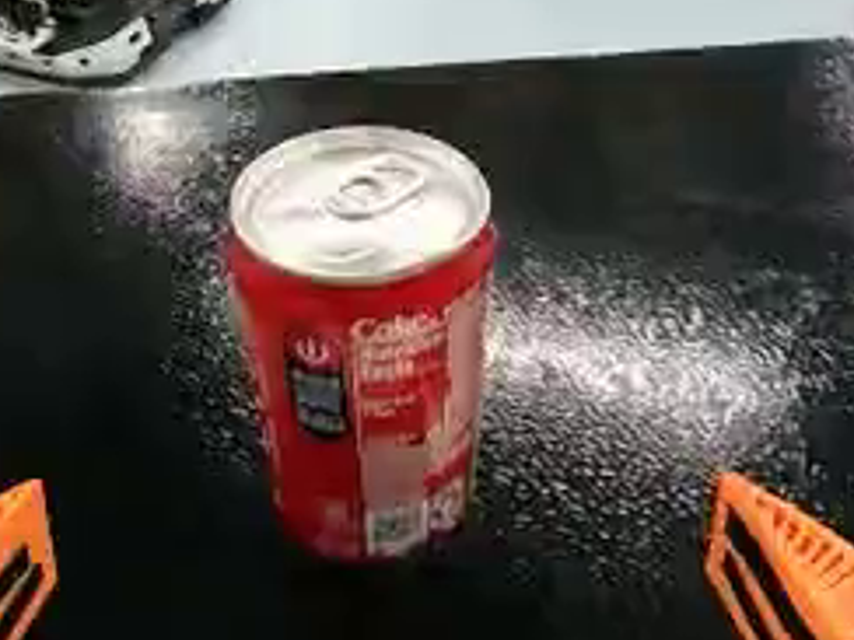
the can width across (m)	0.054
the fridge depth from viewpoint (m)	0.327
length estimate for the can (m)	0.113
